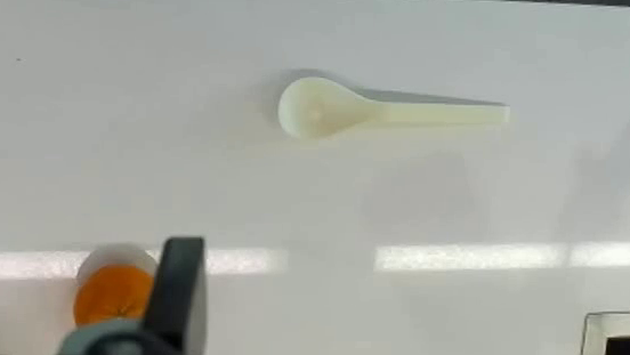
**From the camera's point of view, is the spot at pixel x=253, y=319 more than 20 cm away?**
Yes.

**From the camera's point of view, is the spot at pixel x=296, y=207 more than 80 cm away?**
No.

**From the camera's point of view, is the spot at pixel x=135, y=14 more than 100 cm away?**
No.

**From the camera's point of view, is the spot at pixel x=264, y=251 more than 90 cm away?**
No.

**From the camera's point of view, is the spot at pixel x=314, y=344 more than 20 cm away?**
Yes.

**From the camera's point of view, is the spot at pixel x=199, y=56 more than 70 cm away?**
No.

